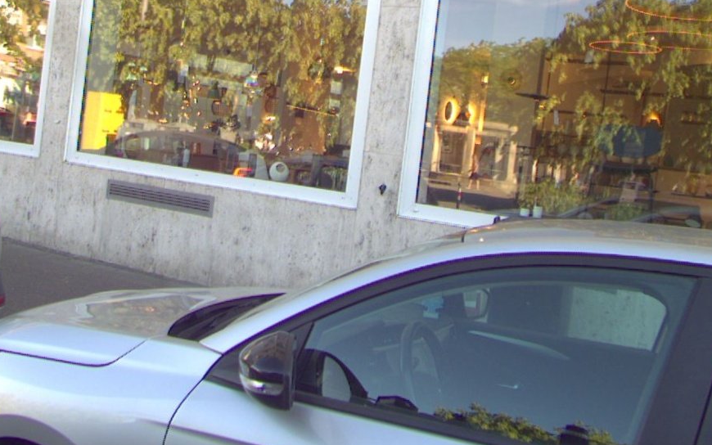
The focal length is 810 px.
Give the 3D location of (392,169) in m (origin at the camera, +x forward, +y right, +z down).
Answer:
(6.52, 0.28, -0.41)

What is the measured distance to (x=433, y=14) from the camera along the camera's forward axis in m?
6.38

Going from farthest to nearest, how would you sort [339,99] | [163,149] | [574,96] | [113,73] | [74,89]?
[339,99], [574,96], [163,149], [113,73], [74,89]

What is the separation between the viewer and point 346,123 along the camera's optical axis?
2733 centimetres

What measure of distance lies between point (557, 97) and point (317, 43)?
29.4ft

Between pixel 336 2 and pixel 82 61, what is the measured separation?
4.62 metres

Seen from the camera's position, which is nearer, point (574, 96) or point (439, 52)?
point (439, 52)

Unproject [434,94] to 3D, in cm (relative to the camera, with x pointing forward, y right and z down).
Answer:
(657, 62, -100)

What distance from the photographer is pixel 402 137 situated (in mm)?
6497

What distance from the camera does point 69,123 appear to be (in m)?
7.92

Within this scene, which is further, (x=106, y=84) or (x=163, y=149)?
(x=163, y=149)

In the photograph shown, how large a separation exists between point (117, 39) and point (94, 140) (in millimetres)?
1071

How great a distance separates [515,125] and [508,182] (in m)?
0.77

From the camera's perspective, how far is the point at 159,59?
1927cm

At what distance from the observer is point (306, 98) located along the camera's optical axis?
12.3 meters

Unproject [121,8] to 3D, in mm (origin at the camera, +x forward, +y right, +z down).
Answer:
(8266, -2507, -2196)

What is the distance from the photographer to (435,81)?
6617 mm

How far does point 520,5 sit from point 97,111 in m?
6.28

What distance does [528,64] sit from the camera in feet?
37.6

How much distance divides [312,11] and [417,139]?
6343 millimetres

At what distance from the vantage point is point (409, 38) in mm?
6428

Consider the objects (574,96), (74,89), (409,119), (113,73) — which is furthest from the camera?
(574,96)
